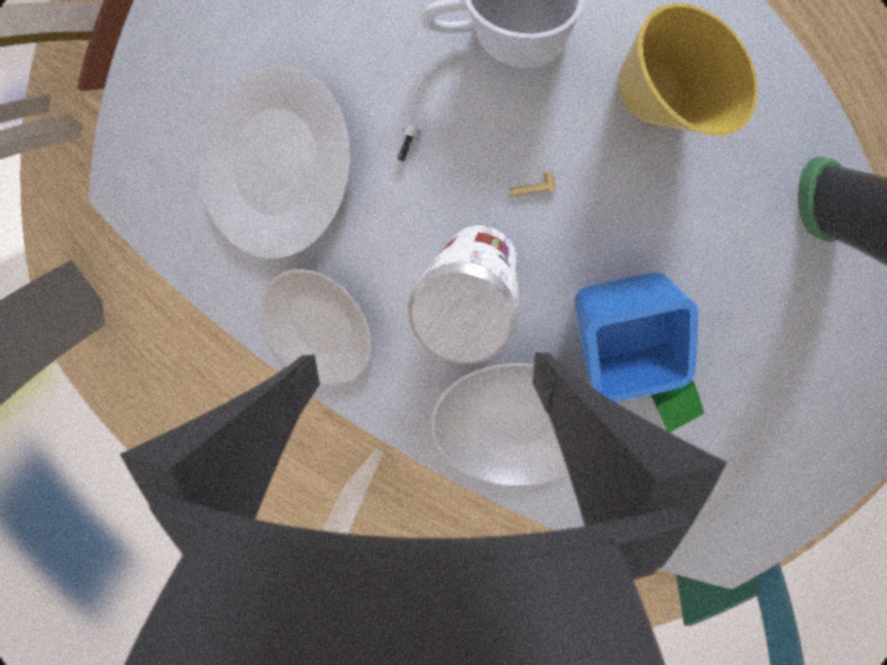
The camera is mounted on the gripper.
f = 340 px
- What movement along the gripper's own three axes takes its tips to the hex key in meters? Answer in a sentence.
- You'd move 0.084 m to the right, 0.090 m up and 0.146 m forward.
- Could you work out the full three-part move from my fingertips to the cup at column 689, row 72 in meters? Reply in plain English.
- 0.202 m to the right, 0.203 m up and 0.089 m forward to reach the cup at column 689, row 72.
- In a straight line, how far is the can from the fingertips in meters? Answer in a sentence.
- The can is 0.058 m away.
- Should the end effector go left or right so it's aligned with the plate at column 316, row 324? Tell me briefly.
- From what I can see, left.
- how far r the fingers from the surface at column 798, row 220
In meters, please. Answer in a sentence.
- That's about 0.400 m.
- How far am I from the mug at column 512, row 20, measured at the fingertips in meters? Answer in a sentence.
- I'd put it at 0.279 m.
